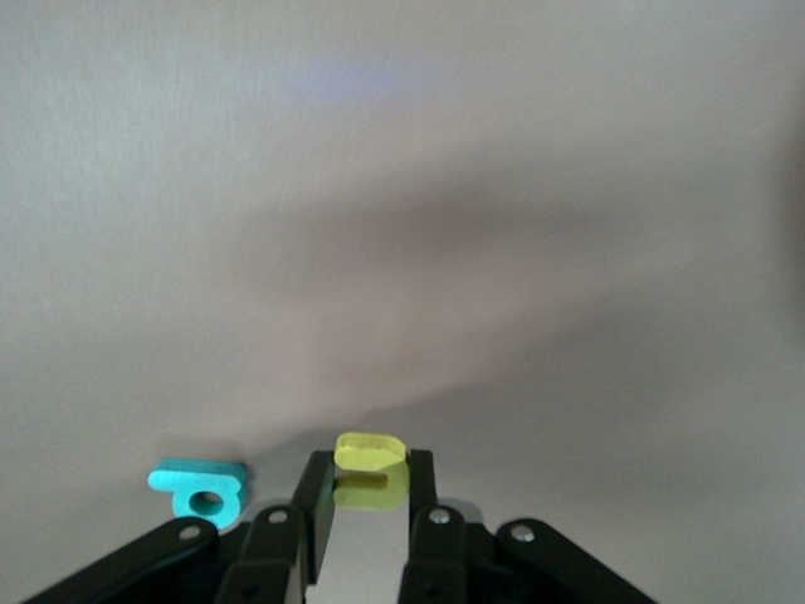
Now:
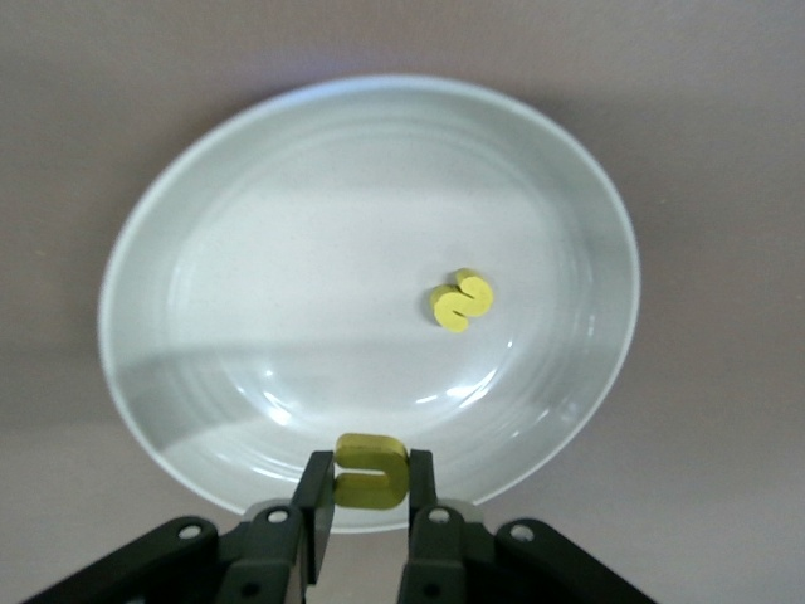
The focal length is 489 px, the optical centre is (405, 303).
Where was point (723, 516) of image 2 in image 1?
out of view
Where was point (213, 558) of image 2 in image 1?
on the gripper
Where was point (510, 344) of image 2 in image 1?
out of view
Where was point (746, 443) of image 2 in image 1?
out of view
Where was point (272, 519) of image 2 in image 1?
on the gripper
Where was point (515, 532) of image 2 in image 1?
on the gripper
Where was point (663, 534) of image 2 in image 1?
out of view
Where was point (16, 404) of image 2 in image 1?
[705, 324]
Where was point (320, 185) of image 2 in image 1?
out of view
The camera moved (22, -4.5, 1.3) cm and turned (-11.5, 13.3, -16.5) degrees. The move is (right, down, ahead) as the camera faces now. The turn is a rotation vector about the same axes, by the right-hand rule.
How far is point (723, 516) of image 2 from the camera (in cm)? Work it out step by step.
In image 1: out of view, so can't triangulate
Depth by eye ~ 33.0 cm
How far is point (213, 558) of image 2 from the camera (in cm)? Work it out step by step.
In image 1: it moves with the camera, so can't triangulate
Depth by eye ~ 10.8 cm
